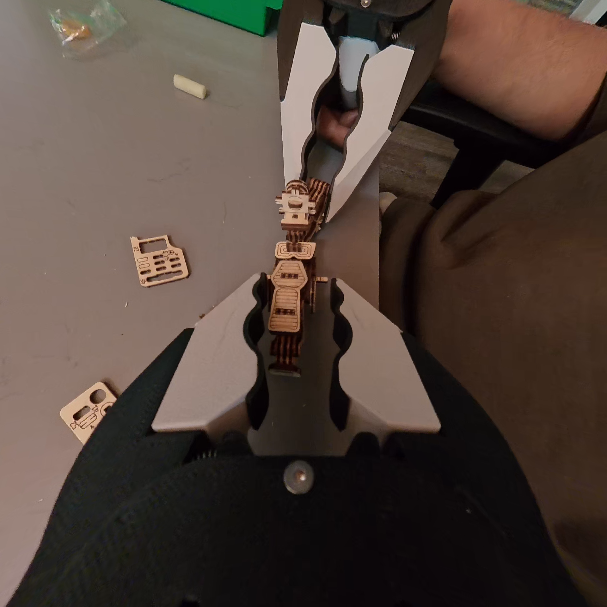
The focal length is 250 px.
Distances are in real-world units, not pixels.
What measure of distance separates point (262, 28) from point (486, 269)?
0.327 m

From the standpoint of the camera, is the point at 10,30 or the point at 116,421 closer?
the point at 116,421

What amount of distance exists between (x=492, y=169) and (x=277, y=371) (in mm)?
366

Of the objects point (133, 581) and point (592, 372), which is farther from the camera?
point (592, 372)

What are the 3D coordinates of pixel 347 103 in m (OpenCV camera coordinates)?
(0.034, -0.155, 0.197)

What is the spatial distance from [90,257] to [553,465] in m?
0.298

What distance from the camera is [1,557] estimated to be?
0.108 meters

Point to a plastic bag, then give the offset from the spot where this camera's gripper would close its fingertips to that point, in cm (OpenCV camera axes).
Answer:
(78, 27), offset (-19.3, -22.3, 6.7)

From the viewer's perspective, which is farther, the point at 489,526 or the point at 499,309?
the point at 499,309

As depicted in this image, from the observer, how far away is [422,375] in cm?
7.7

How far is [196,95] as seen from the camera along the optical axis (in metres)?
0.222

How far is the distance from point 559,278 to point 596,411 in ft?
0.247

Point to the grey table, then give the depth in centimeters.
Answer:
[131,164], 18.9 centimeters

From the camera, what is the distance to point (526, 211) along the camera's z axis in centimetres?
19.3

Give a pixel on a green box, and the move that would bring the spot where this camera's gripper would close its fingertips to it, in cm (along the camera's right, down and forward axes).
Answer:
[229,13], offset (-7.5, -28.2, 10.7)

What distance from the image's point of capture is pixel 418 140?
1444 millimetres

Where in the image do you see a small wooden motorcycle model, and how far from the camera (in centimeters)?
(285, 302), 12.8 centimeters

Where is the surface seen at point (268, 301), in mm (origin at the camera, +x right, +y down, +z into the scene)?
(-19, -1, 138)

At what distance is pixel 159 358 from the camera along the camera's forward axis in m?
0.082

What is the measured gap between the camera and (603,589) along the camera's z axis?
0.420ft

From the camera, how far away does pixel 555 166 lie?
19.5 cm
